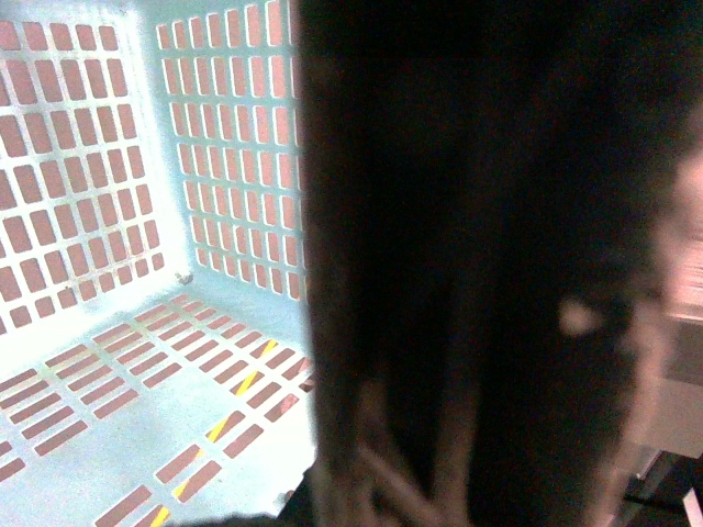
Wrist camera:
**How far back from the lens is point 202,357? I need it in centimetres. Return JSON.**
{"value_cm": 28}

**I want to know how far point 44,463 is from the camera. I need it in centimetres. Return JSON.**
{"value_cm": 22}

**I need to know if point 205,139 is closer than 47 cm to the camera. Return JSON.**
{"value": true}

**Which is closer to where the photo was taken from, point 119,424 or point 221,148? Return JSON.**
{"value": "point 119,424"}

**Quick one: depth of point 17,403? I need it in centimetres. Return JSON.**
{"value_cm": 25}

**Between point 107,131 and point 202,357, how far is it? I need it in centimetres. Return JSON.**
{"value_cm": 16}

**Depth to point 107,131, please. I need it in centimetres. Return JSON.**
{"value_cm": 28}

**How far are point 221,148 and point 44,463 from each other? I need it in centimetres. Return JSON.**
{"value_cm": 20}

